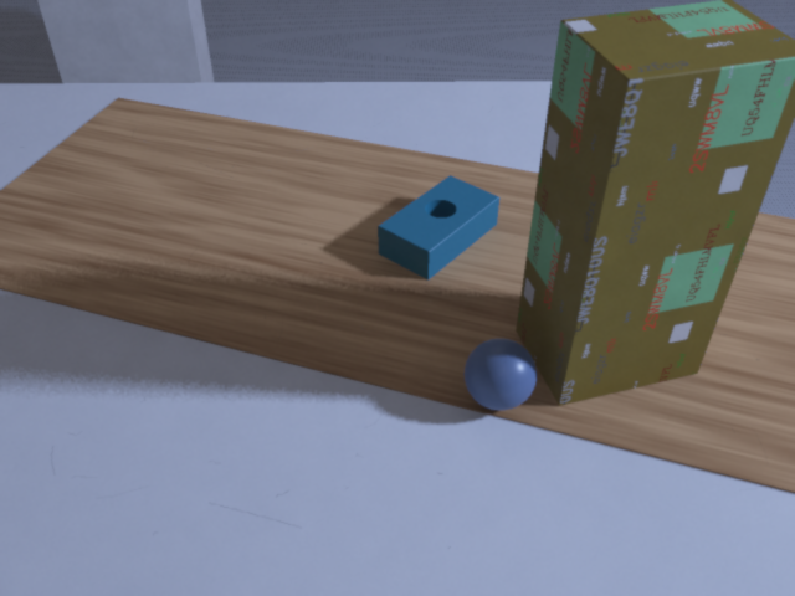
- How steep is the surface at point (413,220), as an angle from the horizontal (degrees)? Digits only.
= 0
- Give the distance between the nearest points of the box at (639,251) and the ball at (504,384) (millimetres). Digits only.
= 12
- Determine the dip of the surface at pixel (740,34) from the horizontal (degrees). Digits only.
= 0
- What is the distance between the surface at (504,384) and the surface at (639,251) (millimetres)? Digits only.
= 98
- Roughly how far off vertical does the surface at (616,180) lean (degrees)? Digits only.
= 0
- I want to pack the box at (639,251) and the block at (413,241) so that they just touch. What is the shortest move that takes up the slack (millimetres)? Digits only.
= 72
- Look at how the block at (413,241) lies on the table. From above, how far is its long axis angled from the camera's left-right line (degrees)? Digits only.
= 50
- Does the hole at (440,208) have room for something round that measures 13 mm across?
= yep
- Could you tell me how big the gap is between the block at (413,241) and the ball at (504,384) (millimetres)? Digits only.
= 90
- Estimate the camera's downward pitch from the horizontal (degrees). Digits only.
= 42
